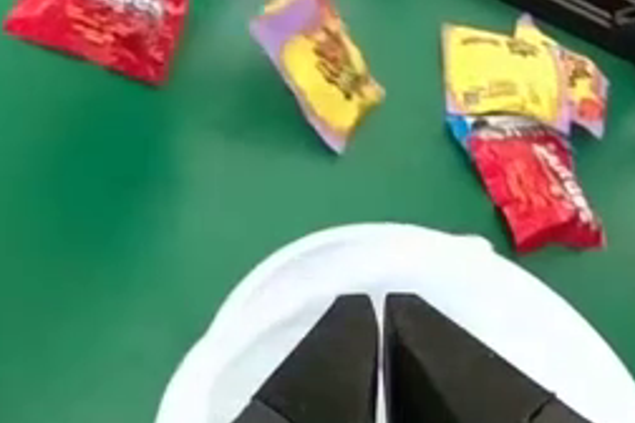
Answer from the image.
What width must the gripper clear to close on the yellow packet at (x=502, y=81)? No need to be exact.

A grasp on the yellow packet at (x=502, y=81) requires a jaw opening of about 7 centimetres.

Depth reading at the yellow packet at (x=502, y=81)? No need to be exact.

From where the picture was taken, the yellow packet at (x=502, y=81) is about 51 centimetres away.

